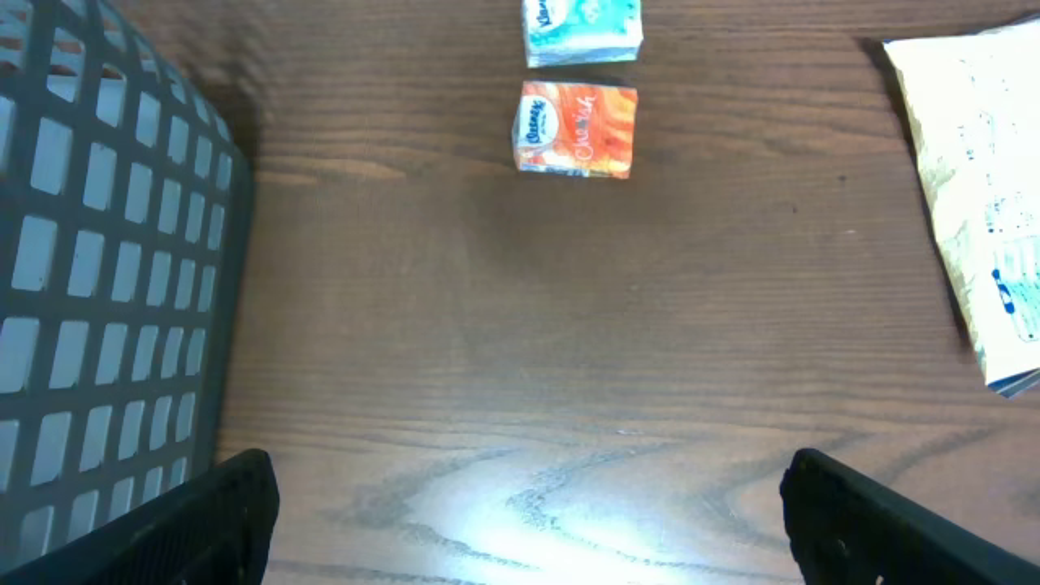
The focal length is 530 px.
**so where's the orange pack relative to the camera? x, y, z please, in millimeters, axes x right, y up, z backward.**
(32, 108, -328)

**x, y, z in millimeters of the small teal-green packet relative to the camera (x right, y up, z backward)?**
(35, 166, -333)

